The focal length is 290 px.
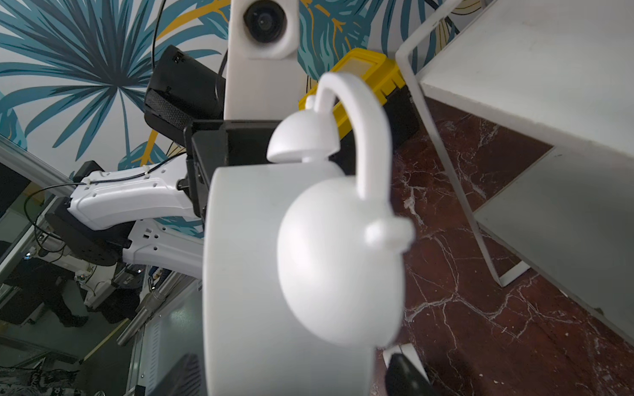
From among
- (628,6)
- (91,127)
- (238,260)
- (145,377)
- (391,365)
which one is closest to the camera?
(238,260)

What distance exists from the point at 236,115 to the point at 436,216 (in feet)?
1.445

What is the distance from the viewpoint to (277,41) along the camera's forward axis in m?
0.157

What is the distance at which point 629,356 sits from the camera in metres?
0.323

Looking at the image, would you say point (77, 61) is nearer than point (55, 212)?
No

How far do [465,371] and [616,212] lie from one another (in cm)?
24.1

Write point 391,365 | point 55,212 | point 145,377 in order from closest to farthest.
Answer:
point 391,365, point 55,212, point 145,377

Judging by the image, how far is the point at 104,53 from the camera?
1.698ft

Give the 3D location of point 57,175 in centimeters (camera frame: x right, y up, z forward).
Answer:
(-57.5, 4.6, 58.4)

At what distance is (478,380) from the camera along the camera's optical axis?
14.69 inches

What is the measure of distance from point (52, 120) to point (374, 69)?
2.124ft

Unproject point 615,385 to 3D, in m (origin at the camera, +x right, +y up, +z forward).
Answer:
(0.298, -0.176, 0.317)

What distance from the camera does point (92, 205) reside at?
0.337 metres

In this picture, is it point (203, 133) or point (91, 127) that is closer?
point (203, 133)

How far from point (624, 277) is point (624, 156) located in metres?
0.173

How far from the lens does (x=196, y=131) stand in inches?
6.82

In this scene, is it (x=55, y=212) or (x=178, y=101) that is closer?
(x=178, y=101)

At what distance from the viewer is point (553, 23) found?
0.550 ft

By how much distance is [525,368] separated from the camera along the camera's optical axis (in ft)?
1.172

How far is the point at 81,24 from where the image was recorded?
19.10 inches

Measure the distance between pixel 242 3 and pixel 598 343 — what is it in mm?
458

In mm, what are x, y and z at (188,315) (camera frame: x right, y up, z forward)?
(-359, -303, 760)

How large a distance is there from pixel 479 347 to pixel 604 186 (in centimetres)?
22.7
